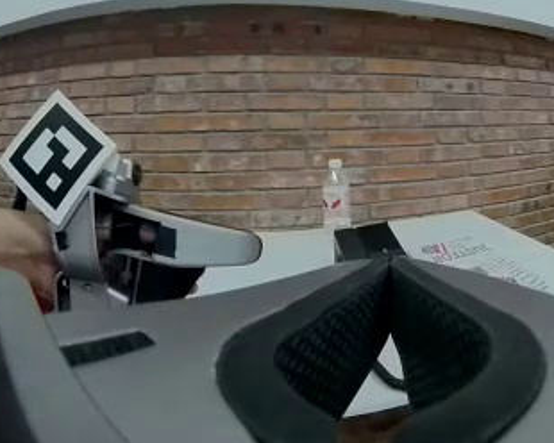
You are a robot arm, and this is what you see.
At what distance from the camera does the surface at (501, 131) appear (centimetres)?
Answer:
Roughly 69.6 centimetres from the viewpoint.
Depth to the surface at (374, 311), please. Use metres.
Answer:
0.104 metres from the camera.
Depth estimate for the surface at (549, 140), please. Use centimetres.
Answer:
The surface at (549, 140) sits about 67.1 centimetres away.
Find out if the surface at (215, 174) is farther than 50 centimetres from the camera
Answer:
yes
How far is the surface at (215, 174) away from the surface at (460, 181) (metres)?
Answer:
It comes to 0.803 metres.
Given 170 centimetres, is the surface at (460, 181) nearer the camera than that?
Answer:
yes
